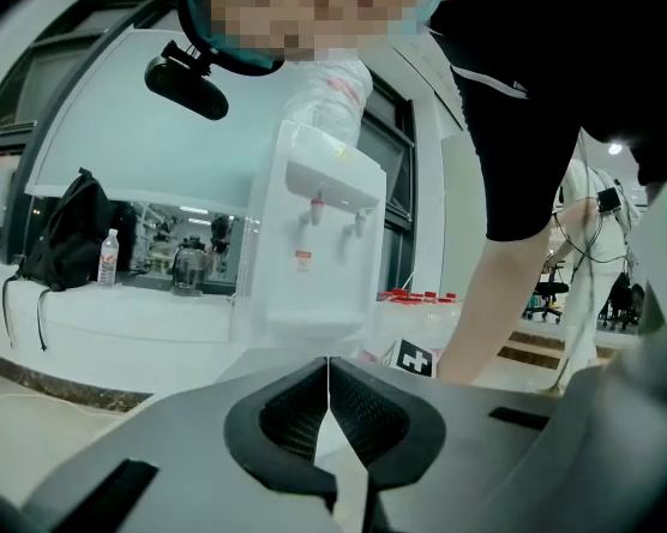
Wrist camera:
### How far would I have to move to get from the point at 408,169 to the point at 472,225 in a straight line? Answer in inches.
34.7

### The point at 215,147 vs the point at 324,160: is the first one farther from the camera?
Yes.

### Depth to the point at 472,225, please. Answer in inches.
47.5

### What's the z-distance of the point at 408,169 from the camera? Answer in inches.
66.4

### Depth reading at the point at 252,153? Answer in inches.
36.4

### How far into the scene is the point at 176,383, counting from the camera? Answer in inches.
14.9

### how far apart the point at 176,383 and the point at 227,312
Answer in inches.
11.1

